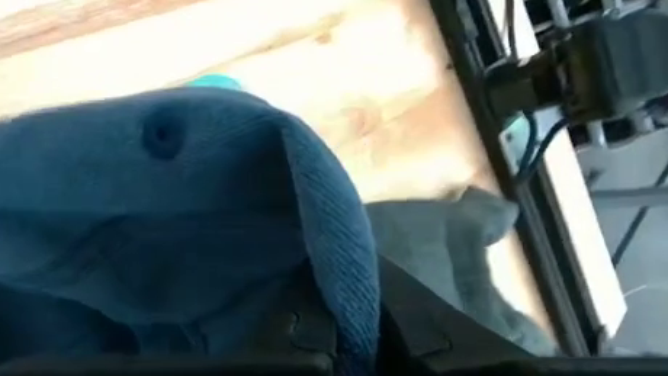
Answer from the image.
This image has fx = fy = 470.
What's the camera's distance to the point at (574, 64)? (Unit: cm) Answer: 42.2
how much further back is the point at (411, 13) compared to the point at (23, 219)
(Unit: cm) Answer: 33.5
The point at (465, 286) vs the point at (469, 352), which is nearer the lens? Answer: point at (469, 352)
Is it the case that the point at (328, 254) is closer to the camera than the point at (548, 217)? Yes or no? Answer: Yes.
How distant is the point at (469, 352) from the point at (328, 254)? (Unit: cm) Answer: 3.1
